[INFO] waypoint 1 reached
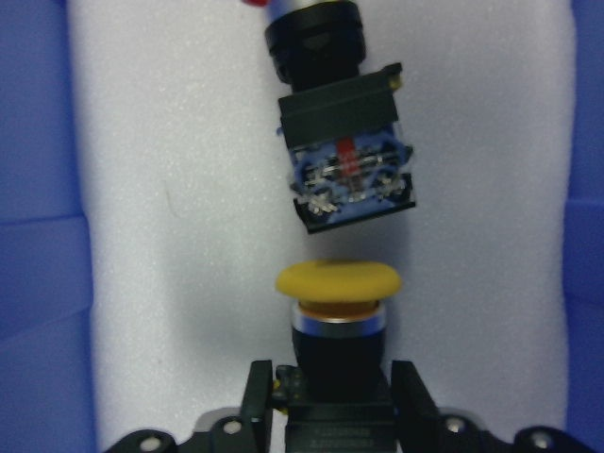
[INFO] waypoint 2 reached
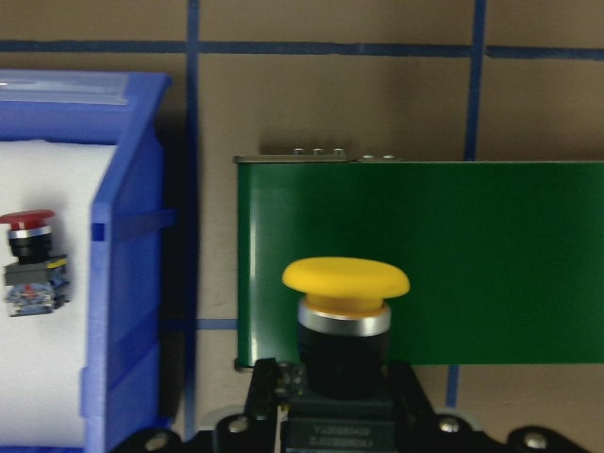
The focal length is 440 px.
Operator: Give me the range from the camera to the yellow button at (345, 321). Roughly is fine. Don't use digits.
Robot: Five inches
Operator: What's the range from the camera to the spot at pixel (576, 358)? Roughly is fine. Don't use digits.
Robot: Thirteen inches
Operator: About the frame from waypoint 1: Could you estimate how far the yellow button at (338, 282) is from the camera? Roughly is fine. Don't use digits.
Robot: Five inches
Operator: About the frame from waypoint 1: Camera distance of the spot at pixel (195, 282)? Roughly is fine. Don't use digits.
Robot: Six inches
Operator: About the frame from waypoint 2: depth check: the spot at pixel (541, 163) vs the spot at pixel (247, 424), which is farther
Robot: The spot at pixel (541, 163)
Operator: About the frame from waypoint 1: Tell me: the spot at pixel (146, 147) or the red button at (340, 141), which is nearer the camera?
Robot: The red button at (340, 141)
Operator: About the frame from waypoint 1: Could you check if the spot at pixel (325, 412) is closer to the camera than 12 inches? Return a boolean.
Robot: True
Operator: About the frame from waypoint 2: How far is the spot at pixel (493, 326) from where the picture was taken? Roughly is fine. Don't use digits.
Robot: Thirteen inches
